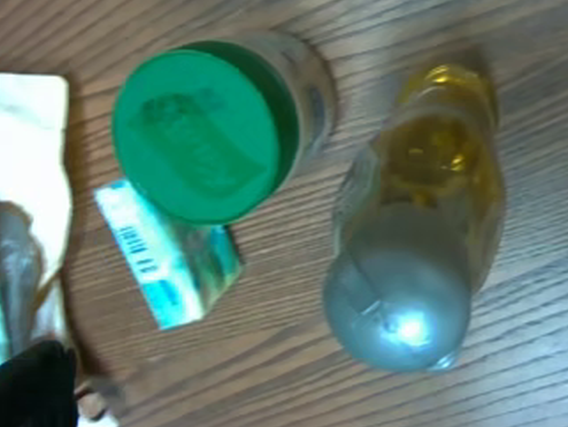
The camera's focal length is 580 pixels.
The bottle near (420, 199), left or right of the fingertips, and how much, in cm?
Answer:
1.6 cm to the right
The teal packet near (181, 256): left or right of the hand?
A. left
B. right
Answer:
A
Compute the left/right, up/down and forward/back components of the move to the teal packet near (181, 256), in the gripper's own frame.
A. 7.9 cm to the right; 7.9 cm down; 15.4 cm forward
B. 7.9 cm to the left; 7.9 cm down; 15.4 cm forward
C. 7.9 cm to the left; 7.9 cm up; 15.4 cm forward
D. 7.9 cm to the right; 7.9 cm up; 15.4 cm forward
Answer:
B
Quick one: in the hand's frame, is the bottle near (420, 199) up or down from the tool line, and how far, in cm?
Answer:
1.0 cm up
